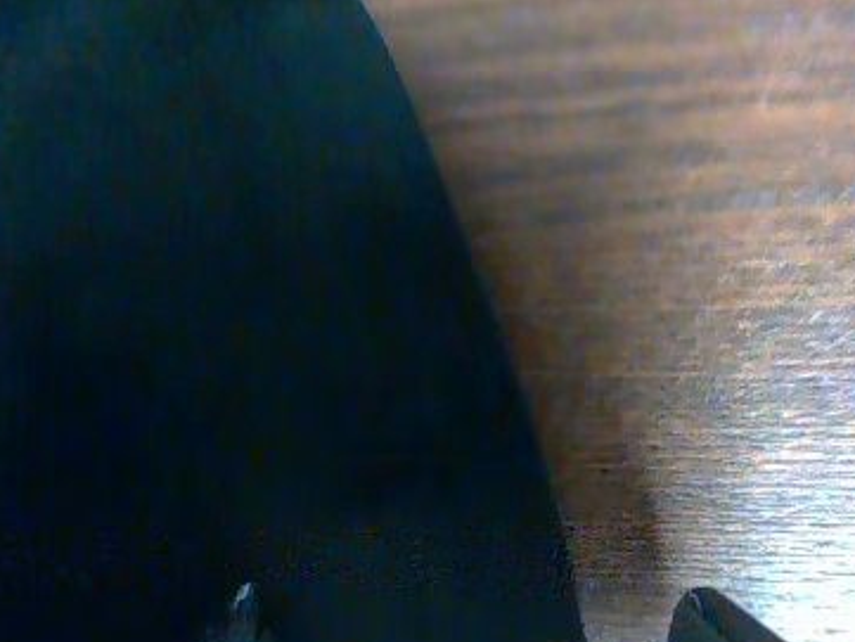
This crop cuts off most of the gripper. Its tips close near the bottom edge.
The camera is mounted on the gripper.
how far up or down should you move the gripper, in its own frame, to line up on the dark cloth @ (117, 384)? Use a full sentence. The up/down offset of the dark cloth @ (117, 384) from the tool axis, in the gripper frame, is 2.1 cm up.
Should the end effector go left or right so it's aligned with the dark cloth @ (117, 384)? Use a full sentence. Relative to the end effector, the dark cloth @ (117, 384) falls on the left.
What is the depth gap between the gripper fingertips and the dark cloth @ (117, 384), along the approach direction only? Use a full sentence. The approach depth from the fingertips to the dark cloth @ (117, 384) is about 2.3 cm.
